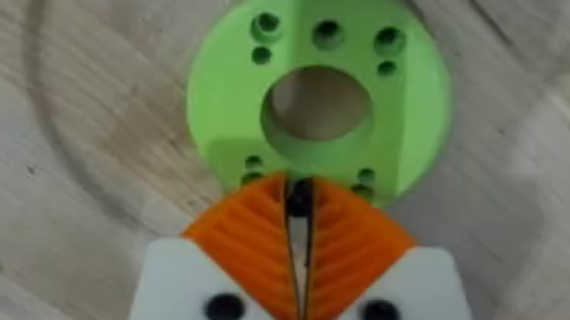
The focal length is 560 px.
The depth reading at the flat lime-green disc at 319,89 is 20.0 centimeters.
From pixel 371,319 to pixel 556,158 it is 11.5 centimeters.
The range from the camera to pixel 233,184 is 20.4 centimeters.
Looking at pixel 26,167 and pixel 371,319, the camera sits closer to pixel 371,319.
